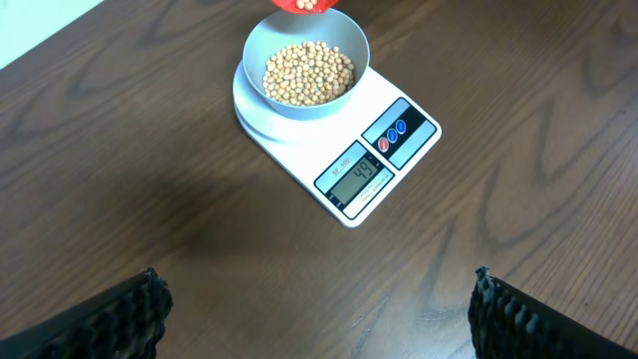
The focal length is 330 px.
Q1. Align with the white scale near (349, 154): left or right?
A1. right

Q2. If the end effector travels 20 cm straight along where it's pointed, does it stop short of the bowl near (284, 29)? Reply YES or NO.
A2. YES

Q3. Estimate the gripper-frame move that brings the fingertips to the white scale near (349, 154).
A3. right by 3.0 cm / down by 5.3 cm / forward by 24.5 cm

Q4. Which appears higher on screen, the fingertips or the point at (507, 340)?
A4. the fingertips

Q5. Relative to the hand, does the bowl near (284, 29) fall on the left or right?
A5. left

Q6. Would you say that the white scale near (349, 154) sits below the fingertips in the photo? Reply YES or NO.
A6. NO

